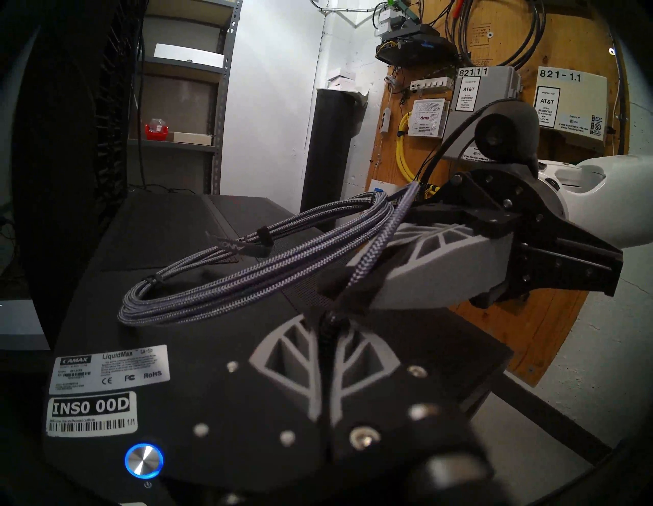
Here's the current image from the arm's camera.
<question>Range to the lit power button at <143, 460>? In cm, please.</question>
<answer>8.0</answer>
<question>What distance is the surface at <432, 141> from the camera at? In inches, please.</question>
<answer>44.5</answer>
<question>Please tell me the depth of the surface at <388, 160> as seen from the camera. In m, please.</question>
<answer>1.386</answer>
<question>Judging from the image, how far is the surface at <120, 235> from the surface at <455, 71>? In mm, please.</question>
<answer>1348</answer>
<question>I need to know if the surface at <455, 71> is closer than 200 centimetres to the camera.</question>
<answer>yes</answer>
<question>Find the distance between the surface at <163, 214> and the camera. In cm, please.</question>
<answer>38.7</answer>
